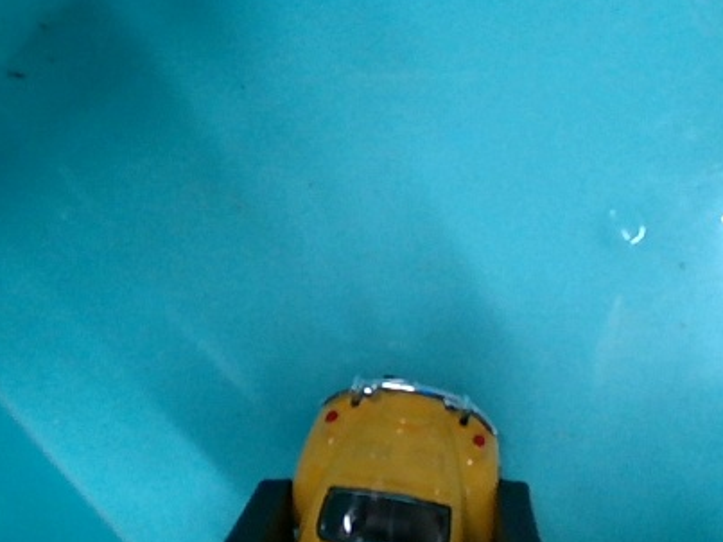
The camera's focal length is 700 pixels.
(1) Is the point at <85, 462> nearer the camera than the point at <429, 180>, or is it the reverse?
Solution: The point at <429, 180>
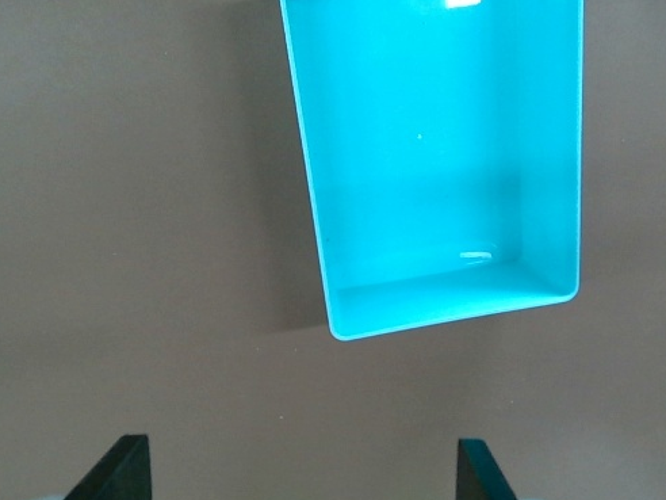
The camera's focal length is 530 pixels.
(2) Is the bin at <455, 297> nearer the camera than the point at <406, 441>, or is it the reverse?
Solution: The bin at <455, 297>
